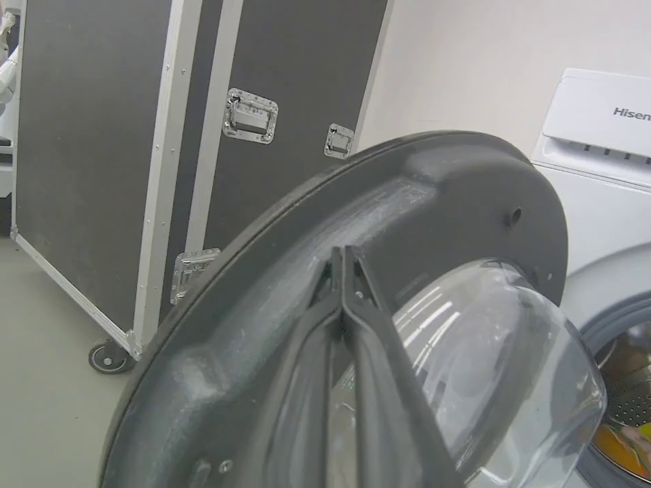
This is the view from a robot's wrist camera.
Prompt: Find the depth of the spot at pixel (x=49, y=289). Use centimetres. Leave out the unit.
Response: 125.9

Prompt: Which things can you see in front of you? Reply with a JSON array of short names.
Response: ["flight case", "caster wheel", "metal latches", "washing machine", "washing machine door", "gripper", "floor", "wall"]

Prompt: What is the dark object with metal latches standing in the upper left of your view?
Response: A wheeled flight case

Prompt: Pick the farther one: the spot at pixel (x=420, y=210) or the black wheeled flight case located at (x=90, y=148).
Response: black wheeled flight case located at (x=90, y=148)

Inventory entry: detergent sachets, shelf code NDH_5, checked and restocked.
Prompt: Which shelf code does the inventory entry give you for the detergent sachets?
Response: NDH_5

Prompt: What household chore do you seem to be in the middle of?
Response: Doing laundry

